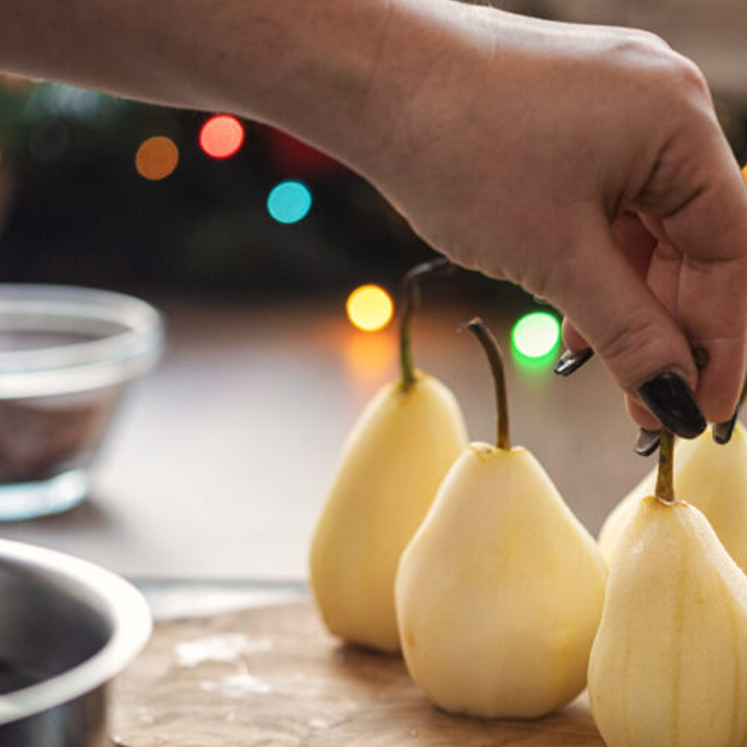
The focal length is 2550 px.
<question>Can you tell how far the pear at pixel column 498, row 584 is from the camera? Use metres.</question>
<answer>I'd estimate 0.672m.</answer>
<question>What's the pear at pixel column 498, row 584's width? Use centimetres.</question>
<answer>5.5cm wide.</answer>
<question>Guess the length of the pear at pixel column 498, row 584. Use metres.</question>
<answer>About 0.105m, I think.</answer>
